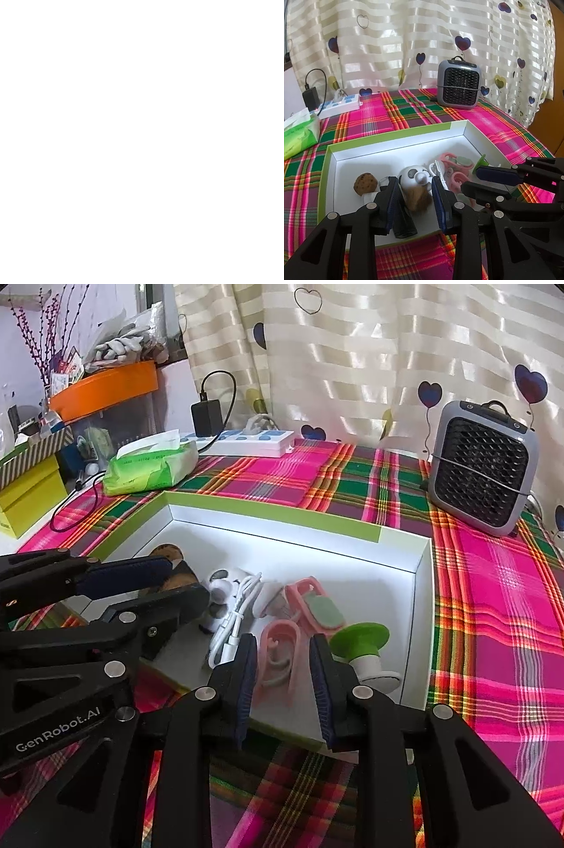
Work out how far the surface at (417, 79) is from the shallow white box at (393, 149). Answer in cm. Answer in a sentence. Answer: The actual distance between the surface at (417, 79) and the shallow white box at (393, 149) is close to 34.6 cm.
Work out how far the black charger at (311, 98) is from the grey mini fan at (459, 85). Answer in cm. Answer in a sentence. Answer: The actual distance between the black charger at (311, 98) and the grey mini fan at (459, 85) is close to 41.1 cm.
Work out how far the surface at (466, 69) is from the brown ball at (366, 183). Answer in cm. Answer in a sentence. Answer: The actual distance between the surface at (466, 69) and the brown ball at (366, 183) is close to 32.5 cm.
